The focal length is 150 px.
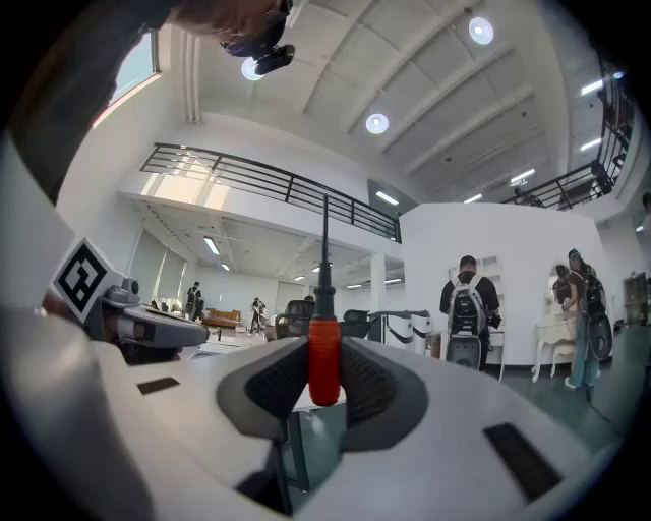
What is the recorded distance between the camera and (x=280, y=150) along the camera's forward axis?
10.406 feet

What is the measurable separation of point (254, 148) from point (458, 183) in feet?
23.819

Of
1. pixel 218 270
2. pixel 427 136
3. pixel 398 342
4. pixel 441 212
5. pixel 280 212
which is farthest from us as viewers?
pixel 218 270

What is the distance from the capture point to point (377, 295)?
10.176 feet

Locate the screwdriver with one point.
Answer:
(323, 359)

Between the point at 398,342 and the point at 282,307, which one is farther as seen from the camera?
the point at 282,307

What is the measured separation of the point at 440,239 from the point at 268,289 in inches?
257.92

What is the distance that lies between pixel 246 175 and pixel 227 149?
3.423 feet

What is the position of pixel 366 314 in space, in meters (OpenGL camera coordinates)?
(0.451, -0.619, -1.686)

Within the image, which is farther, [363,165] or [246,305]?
[246,305]

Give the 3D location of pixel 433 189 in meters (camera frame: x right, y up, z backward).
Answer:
(4.518, 3.048, -5.411)

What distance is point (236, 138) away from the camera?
268.7 cm

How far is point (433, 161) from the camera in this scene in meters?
4.253

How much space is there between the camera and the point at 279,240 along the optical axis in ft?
11.624

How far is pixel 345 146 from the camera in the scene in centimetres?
396.0

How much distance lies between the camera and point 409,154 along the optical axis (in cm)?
436.8

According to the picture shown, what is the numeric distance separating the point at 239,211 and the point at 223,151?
1.804 meters

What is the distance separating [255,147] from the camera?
9.474 feet
